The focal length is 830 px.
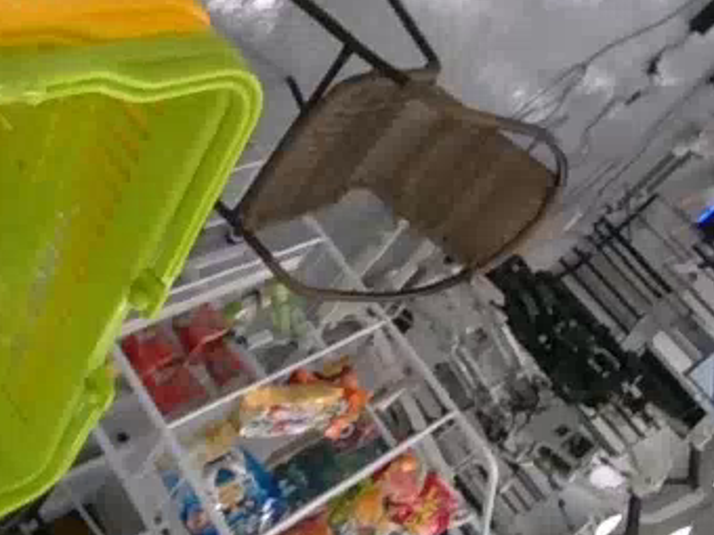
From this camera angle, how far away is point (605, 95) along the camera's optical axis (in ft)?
14.062

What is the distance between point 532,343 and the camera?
172.33 inches

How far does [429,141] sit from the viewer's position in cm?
184.7

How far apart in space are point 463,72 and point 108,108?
106.08 inches

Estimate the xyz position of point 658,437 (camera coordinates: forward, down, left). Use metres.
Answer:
(4.256, 0.814, -1.433)

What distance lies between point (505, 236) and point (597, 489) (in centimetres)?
215.6

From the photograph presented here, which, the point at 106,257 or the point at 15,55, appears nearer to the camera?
the point at 15,55

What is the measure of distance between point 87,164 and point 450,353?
11.867 ft

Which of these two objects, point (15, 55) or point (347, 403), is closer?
point (15, 55)

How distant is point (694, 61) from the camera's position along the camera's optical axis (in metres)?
4.921

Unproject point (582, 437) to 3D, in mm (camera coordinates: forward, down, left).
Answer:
(3715, 718, -943)

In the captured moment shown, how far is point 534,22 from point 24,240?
9.123ft

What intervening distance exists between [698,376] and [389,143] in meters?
5.396

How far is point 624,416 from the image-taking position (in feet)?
13.981

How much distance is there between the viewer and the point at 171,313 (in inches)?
73.98

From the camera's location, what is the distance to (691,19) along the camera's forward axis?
13.753 ft

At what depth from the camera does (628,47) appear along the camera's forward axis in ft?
12.727

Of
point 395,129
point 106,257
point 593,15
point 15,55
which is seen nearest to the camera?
point 15,55

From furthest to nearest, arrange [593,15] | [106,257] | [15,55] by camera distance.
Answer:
[593,15] → [106,257] → [15,55]

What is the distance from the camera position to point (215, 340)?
6.397 feet

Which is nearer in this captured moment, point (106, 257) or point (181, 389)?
point (106, 257)

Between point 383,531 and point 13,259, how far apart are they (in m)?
1.693

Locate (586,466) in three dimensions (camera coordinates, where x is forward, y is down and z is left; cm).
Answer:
(357.1, 80.9, -92.2)
